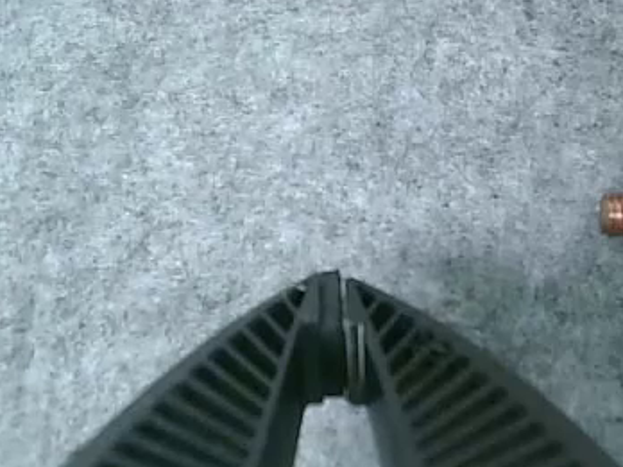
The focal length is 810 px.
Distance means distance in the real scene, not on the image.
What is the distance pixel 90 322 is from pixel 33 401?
0.062 ft

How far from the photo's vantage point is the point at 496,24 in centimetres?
18.7

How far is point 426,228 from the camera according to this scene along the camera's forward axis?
175 mm

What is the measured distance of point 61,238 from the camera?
0.191 metres

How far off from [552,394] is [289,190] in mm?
71

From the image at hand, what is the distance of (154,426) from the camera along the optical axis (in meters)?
0.098

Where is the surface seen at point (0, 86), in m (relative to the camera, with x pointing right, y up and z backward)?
(-0.077, 0.037, -0.208)

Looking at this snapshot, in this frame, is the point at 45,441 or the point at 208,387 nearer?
the point at 208,387

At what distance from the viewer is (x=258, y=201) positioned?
7.27 inches

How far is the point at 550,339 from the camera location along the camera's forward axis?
0.162 m

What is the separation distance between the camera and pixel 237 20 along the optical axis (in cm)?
20.2

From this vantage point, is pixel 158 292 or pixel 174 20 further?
pixel 174 20

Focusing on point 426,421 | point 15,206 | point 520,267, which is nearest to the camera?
point 426,421

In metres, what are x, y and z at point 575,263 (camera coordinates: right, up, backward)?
(0.055, -0.007, -0.166)

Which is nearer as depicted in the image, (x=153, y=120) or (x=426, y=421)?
(x=426, y=421)

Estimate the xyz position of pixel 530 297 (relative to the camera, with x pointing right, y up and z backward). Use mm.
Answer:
(45, -13, -166)

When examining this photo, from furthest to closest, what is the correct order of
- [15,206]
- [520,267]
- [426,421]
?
[15,206], [520,267], [426,421]

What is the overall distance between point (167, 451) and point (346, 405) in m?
0.076

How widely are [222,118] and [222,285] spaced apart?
40 mm

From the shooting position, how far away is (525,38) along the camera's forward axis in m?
0.184

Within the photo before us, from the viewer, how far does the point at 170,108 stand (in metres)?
0.197

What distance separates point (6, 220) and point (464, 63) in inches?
4.43
